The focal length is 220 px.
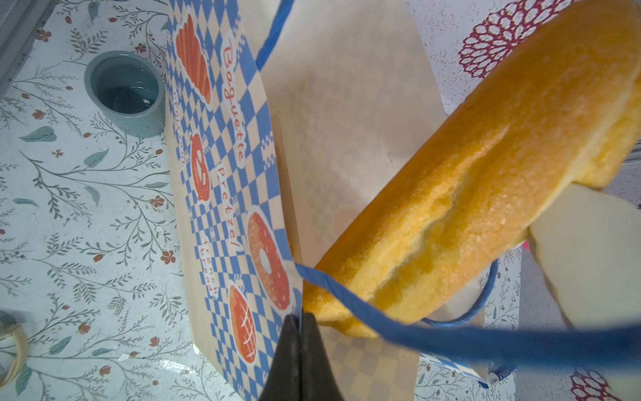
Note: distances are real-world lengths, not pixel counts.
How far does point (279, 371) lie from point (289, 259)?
3.7 centimetres

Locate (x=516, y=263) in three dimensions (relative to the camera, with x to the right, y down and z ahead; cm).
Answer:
(62.3, 17.7, 64.5)

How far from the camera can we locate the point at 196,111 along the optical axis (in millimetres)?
163

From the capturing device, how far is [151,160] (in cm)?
33.1

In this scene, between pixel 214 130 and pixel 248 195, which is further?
pixel 214 130

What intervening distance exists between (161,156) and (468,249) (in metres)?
0.380

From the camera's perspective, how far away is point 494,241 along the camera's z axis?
0.311ft

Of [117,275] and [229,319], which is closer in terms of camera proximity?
[229,319]

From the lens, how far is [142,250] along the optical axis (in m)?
0.316

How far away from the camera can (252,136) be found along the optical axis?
9.8 cm

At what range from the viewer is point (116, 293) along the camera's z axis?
0.985 feet

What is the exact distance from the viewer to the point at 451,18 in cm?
41.7

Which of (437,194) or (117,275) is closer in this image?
(437,194)

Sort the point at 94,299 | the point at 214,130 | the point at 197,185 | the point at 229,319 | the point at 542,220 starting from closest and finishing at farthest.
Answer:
the point at 542,220, the point at 214,130, the point at 229,319, the point at 197,185, the point at 94,299

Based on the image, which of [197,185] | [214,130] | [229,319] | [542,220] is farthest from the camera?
[197,185]

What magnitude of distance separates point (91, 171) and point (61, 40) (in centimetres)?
17.7

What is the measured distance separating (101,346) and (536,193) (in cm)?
44.3

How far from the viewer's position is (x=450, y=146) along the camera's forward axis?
0.310 ft

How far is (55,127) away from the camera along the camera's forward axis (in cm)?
29.4

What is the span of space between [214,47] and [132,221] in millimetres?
297

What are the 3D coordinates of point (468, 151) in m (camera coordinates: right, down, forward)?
(0.068, -0.018, 0.091)

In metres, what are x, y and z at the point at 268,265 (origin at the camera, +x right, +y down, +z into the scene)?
(-0.017, 0.030, 0.109)

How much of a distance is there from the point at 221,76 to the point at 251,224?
0.235 feet
